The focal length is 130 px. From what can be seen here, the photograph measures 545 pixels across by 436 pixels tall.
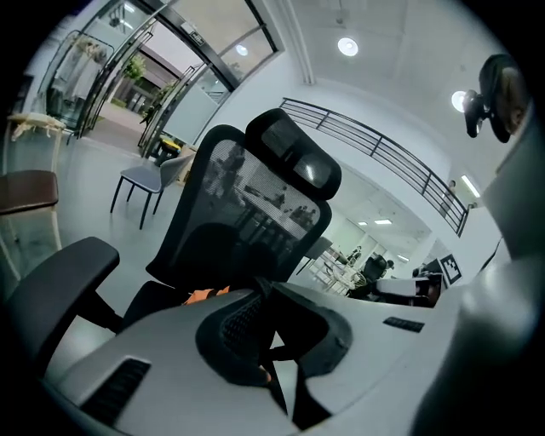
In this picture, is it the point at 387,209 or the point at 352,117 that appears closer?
the point at 352,117

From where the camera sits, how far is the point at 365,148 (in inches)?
96.12

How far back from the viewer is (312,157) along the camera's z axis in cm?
41.1

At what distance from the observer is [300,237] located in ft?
1.558

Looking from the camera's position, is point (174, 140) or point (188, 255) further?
point (174, 140)

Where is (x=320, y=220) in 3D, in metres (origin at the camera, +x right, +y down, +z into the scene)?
(0.197, 0.012, 0.497)

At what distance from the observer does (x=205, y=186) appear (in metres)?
0.322

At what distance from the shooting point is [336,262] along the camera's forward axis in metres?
2.511

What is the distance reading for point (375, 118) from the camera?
2.308 metres

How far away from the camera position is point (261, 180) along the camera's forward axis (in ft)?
1.264

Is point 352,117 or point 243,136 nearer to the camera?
point 243,136

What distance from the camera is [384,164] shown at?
7.448 ft

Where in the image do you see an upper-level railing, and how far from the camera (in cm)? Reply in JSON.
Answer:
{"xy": [375, 150], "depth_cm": 233.5}

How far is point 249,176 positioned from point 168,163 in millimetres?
796

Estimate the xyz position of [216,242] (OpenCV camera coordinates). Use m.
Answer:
(-0.161, 0.071, 0.359)

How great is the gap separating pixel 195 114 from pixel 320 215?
3563 mm

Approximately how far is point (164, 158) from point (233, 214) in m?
3.165

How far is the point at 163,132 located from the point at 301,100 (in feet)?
12.425
